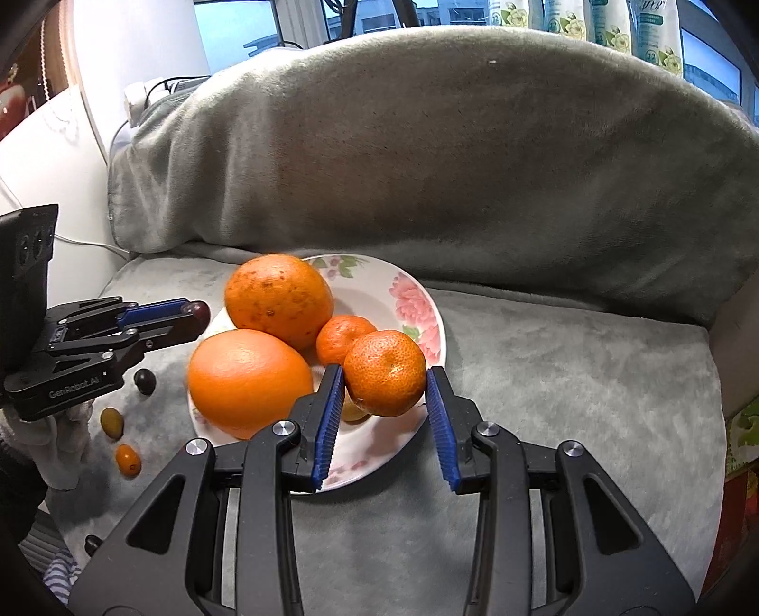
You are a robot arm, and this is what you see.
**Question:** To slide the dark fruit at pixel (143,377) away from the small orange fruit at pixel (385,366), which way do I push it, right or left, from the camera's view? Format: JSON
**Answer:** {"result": "left"}

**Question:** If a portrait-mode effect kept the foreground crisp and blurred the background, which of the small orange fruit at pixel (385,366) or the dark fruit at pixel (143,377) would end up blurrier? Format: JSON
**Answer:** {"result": "the dark fruit"}

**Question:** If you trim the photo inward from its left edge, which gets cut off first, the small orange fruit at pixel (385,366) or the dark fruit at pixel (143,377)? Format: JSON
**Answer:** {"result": "the dark fruit"}

